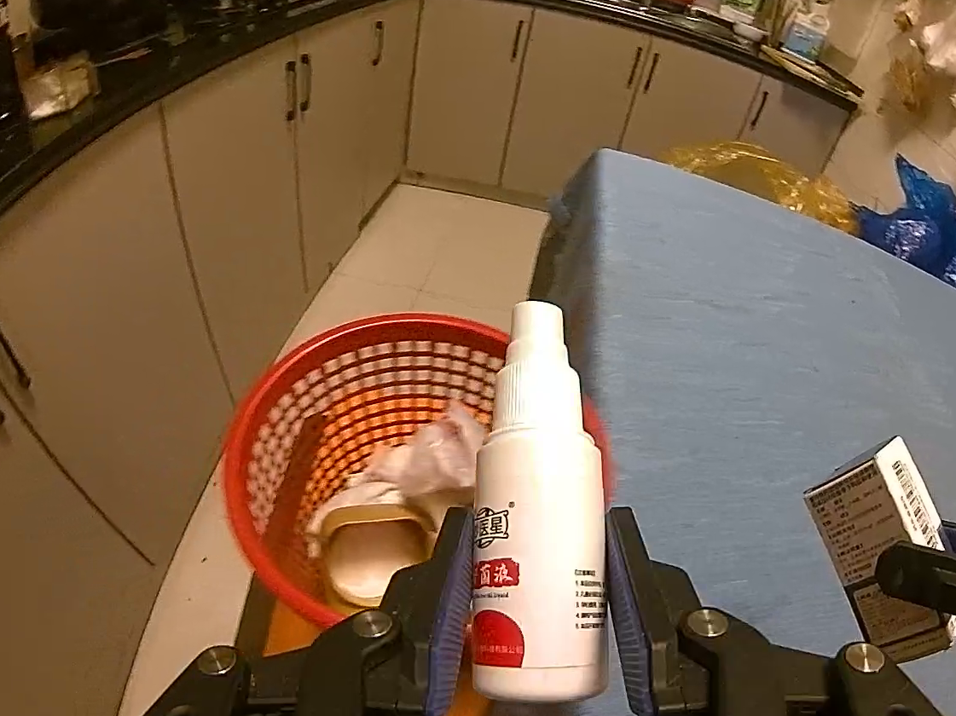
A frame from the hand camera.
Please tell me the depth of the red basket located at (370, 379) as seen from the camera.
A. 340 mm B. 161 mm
A.
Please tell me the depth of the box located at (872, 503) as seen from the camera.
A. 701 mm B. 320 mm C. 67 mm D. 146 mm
D.
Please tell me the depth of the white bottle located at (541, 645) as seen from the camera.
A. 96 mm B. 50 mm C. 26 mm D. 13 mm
A.
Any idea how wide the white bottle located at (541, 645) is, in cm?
2.8 cm.
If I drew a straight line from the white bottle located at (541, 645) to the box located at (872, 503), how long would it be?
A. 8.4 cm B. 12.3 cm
B.
